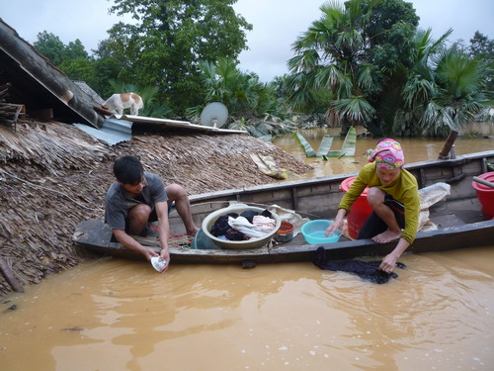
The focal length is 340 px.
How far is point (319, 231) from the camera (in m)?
3.190
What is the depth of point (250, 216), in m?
3.102
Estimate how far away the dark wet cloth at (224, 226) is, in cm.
291.2
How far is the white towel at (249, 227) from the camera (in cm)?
285.9
